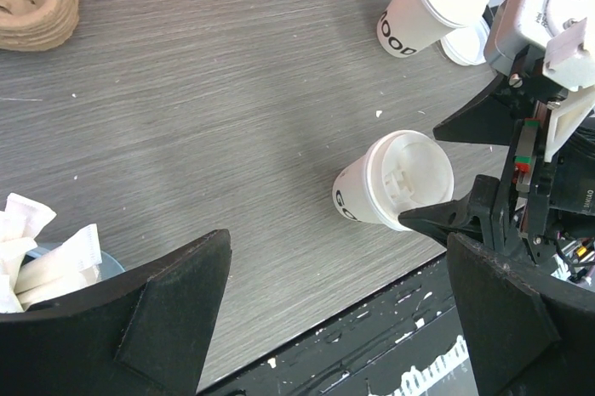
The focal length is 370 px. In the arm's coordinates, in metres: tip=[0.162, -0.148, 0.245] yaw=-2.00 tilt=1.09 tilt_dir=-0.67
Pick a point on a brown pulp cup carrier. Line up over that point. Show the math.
Brown pulp cup carrier: pixel (21, 26)
Spot straight below the gripper: (239, 248)
Offset right in the picture ≈ -0.163 m
Offset up in the picture ≈ 0.145 m
Picture right, in the arm's axes = (cos(yaw), sin(yaw)) = (cos(-2.00), sin(-2.00)) = (-0.416, -0.909)
Picture up, in the arm's axes = (-sin(yaw), cos(yaw)) = (0.909, -0.416)
Move = offset right * picture right + offset up * picture up = -0.163 * (-0.416, -0.909) + 0.145 * (0.909, -0.416) = (0.200, 0.088) m
Goal = tip + move = (0.162, -0.148) + (0.200, 0.088) = (0.362, -0.060) m
Length of the move = sqrt(0.200^2 + 0.088^2) = 0.219 m
Already lined up (within 0.02 m)? 0.219 >= 0.02, so no
